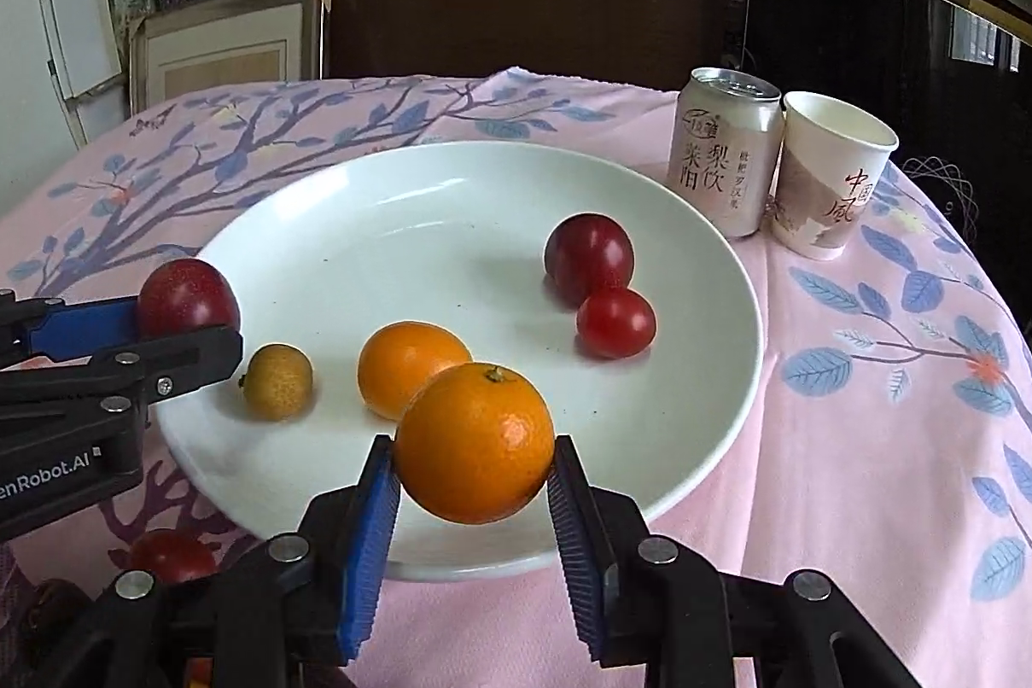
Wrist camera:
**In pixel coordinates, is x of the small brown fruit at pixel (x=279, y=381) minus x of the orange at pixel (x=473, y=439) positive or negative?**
negative

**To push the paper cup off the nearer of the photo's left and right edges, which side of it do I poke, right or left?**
left

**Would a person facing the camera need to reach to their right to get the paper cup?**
no

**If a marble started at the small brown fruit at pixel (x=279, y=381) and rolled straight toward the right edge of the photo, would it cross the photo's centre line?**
yes

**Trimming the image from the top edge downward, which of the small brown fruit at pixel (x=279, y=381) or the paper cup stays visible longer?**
the small brown fruit

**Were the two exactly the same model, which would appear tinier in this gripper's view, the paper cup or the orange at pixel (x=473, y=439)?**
the paper cup

